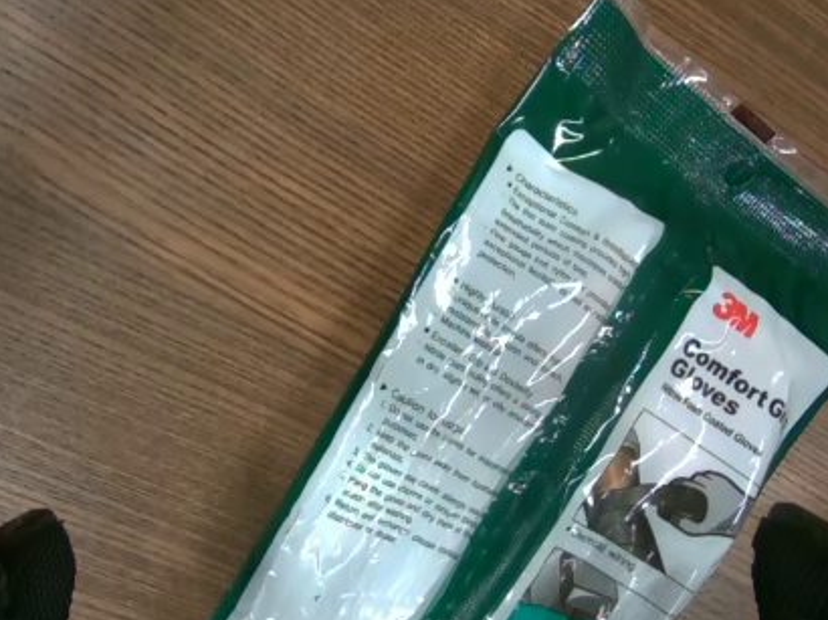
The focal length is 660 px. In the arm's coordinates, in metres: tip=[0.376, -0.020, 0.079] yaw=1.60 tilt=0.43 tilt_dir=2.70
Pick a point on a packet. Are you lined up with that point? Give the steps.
Packet: pixel (598, 380)
Spot straight below the gripper: (349, 423)
Offset right in the image ≈ 0.071 m
Offset up in the image ≈ 0.009 m
Image right, in the arm's axes = (cos(yaw), sin(yaw)) = (cos(1.60), sin(1.60)) = (-0.029, 1.000)
Image up, in the arm's axes = (-sin(yaw), cos(yaw)) = (-1.000, -0.029)
Move = offset right × image right + offset up × image up = 0.071 × (-0.029, 1.000) + 0.009 × (-1.000, -0.029) = (-0.011, 0.071) m
New position = tip + move = (0.376, -0.020) + (-0.011, 0.071) = (0.365, 0.051) m
Distance to move = √((-0.011)² + 0.071²) = 0.072 m
Lined up (within 0.02 m)? 0.072 ≥ 0.02, so no
